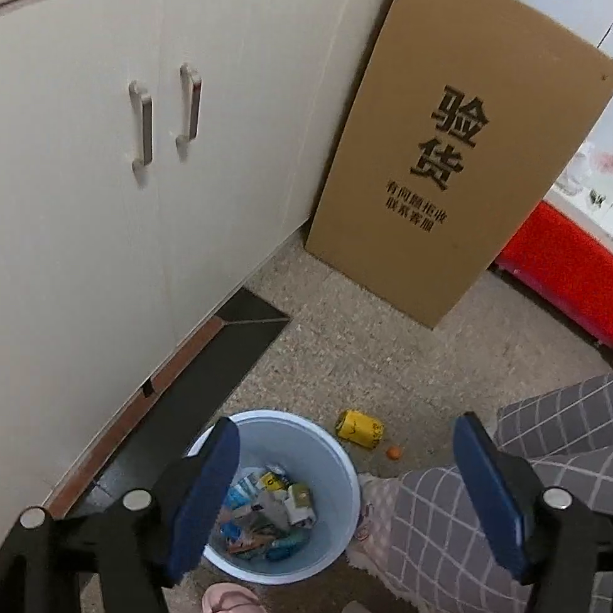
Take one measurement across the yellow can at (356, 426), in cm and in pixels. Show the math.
Physical span ≈ 10.3 cm
Endpoints: (337, 419), (382, 437)
Span in pixels = √((382 − 337)² + (437 − 419)²) = 48 px
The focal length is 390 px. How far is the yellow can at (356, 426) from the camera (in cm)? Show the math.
Distance from the camera = focal length × physical span / span in pixels = 390 × 10.3 / 48 = 83.7 cm
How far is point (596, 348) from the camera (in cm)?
127.7
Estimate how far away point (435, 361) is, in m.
1.016
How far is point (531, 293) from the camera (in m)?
1.317
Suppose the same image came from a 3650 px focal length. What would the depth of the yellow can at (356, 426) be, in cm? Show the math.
Distance from the camera = focal length × physical span / span in pixels = 3650 × 10.3 / 48 = 783.2 cm
